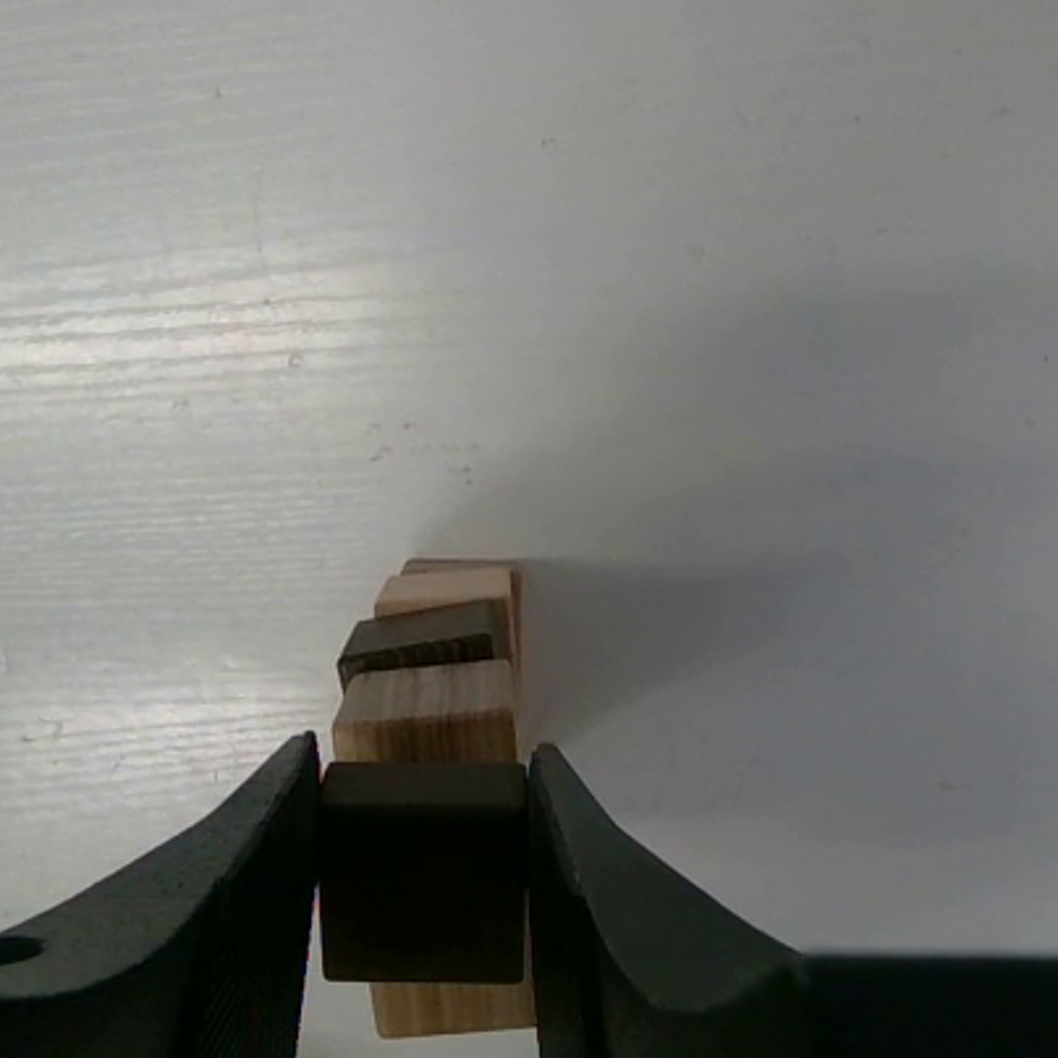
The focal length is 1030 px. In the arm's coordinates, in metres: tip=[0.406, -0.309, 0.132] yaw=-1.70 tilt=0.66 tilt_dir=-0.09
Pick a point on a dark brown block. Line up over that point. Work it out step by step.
Dark brown block: at (420, 841)
Where the gripper would land: (424, 754)
Gap right in the image ~ 0.000 m
Gap up in the image ~ -0.008 m
Image right, in the arm's axes = (cos(yaw), sin(yaw)) = (cos(-1.70), sin(-1.70)) = (-0.129, -0.992)
Image up, in the arm's axes = (-sin(yaw), cos(yaw)) = (0.992, -0.129)
Move = gap right * image right + gap up * image up = 0.000 * (-0.129, -0.992) + (-0.008) * (0.992, -0.129) = (-0.008, 0.001) m
Target = tip + move = (0.406, -0.309) + (-0.008, 0.001) = (0.398, -0.308) m
Distance to move = sqrt((-0.008)**2 + 0.001**2) = 0.008 m
Lined up to begin with (within 0.02 m)? 0.008 < 0.02, so yes
